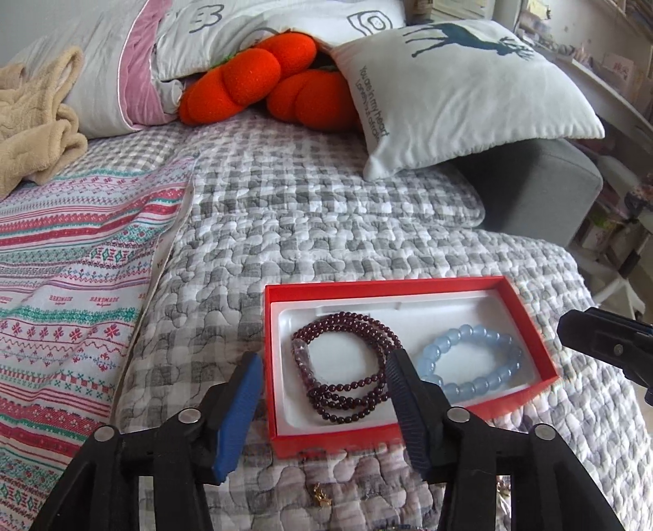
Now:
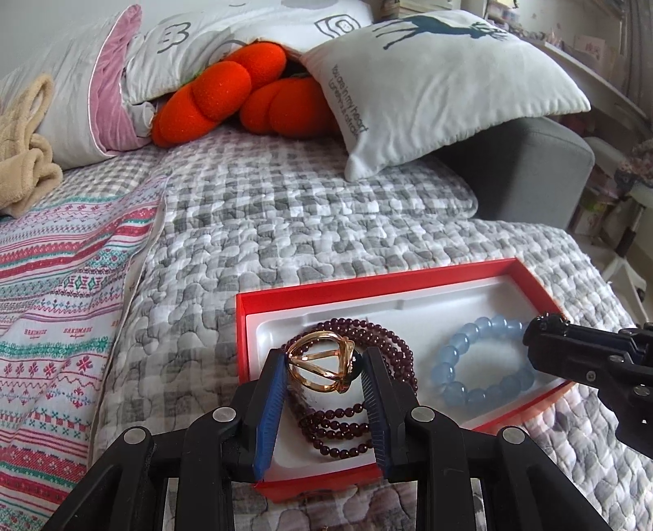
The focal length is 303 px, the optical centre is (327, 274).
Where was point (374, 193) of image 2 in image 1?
[388, 195]
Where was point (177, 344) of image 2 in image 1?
[204, 320]
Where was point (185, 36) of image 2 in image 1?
[217, 18]
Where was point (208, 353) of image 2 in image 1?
[232, 330]
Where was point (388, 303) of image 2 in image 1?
[389, 303]
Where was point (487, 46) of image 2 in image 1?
[512, 64]
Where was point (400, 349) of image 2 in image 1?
[393, 343]
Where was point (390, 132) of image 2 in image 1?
[409, 139]
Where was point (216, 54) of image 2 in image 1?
[247, 39]
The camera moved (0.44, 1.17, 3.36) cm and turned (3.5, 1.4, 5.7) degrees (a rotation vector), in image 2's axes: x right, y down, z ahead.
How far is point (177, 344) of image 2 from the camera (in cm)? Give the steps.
In image 1: (204, 320)
Lens distortion: too large to triangulate
Depth ≈ 18.4 cm
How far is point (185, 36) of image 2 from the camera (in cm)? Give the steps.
In image 1: (217, 18)
Lens distortion: too large to triangulate
Depth ≈ 51.2 cm
